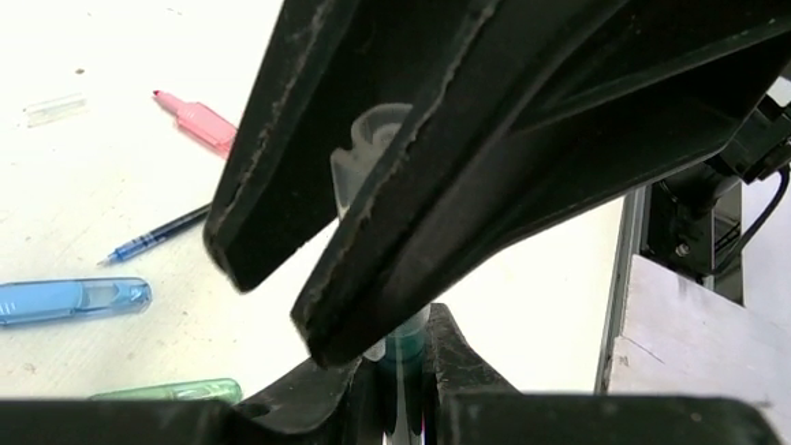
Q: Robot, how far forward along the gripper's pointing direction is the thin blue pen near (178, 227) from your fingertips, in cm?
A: For the fingertips to be even with the thin blue pen near (178, 227), the arm must advance 17.4 centimetres.
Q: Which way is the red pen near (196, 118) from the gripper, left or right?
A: Compared with the jaws, the red pen near (196, 118) is off to the left.
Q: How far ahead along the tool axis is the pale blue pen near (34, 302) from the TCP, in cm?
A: Depth-wise, along the approach, the pale blue pen near (34, 302) lies in front of the fingers by 9.7 centimetres.
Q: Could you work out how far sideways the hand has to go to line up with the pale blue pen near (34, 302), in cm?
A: In the left-right direction, the pale blue pen near (34, 302) is displaced from the claw by 23.3 centimetres to the left.
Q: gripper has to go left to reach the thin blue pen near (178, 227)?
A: Yes
